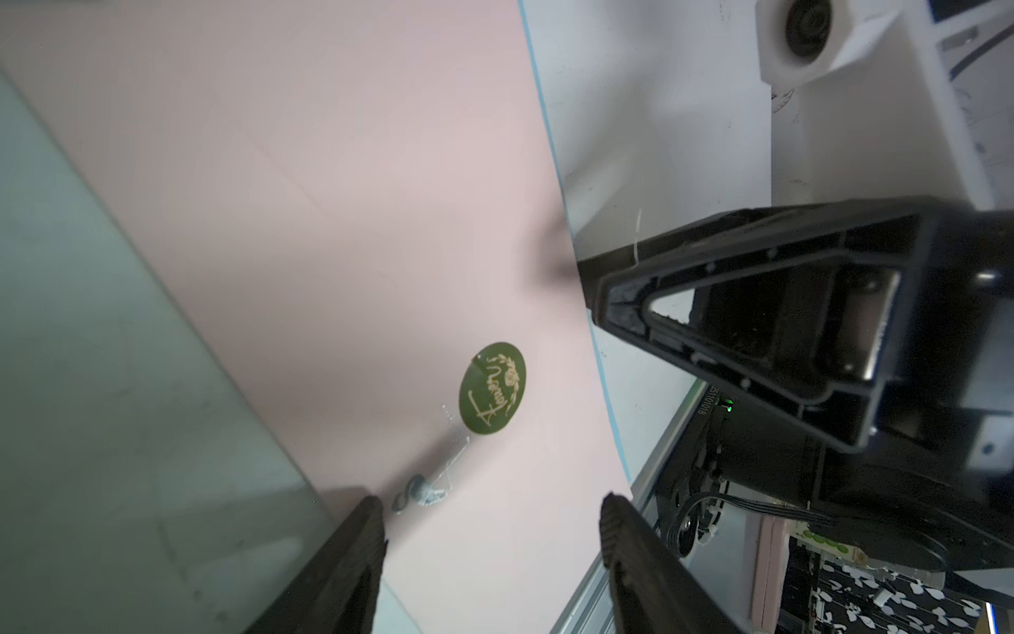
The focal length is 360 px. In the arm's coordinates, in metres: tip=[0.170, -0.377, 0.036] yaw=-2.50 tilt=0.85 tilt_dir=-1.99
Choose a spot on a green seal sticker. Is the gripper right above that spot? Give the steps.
Green seal sticker: at (493, 388)
Spot straight below the gripper: (446, 476)
Offset right in the picture ≈ 0.019 m
Offset up in the picture ≈ 0.022 m
Picture right, in the arm's axes = (cos(yaw), sin(yaw)) = (cos(-2.50), sin(-2.50)) = (-0.801, -0.598)
Picture up, in the arm's axes = (-sin(yaw), cos(yaw)) = (0.598, -0.801)
Move = offset right × picture right + offset up × picture up = 0.019 × (-0.801, -0.598) + 0.022 × (0.598, -0.801) = (-0.002, -0.029) m
New position = tip + move = (0.170, -0.377) + (-0.002, -0.029) = (0.168, -0.406) m
Length of the move = √((-0.002)² + (-0.029)²) = 0.029 m
Lined up (within 0.02 m)? 0.029 ≥ 0.02, so no
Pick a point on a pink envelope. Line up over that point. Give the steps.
Pink envelope: at (329, 220)
Spot straight below the gripper: (446, 476)
Offset right in the picture ≈ -0.033 m
Offset up in the picture ≈ 0.071 m
Picture right, in the arm's axes = (cos(yaw), sin(yaw)) = (cos(-2.50), sin(-2.50)) = (-0.801, -0.598)
Picture up, in the arm's axes = (-sin(yaw), cos(yaw)) = (0.598, -0.801)
Move = offset right × picture right + offset up × picture up = -0.033 × (-0.801, -0.598) + 0.071 × (0.598, -0.801) = (0.069, -0.037) m
New position = tip + move = (0.170, -0.377) + (0.069, -0.037) = (0.239, -0.414) m
Length of the move = √(0.069² + (-0.037)²) = 0.078 m
Lined up before the move (within 0.02 m)? 0.078 ≥ 0.02, so no
